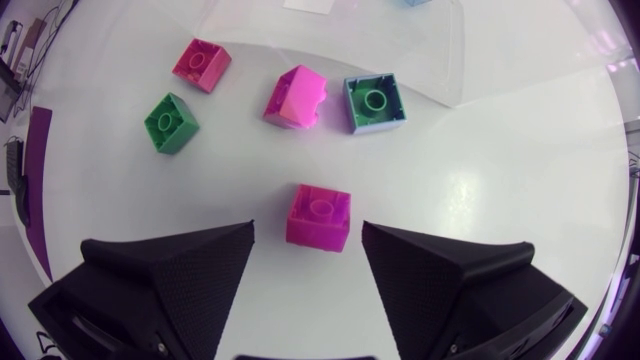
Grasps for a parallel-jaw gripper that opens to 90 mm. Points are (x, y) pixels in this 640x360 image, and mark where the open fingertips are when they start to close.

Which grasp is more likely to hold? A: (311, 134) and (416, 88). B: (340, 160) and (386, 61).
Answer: B

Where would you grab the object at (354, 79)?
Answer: [[338, 67], [405, 151]]

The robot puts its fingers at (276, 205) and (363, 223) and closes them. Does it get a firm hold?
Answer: Yes

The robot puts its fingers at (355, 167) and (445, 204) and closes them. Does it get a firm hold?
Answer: No

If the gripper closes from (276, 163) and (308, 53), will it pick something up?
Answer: Yes

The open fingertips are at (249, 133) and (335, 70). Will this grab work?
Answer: Yes

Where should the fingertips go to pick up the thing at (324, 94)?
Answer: [[272, 159], [320, 58]]

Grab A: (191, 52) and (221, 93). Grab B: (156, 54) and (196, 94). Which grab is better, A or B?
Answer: A

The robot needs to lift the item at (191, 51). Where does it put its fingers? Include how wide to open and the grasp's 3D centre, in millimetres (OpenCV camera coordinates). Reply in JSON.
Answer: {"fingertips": [[180, 53], [240, 91]], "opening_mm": 78, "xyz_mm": [-80, -76, 150]}

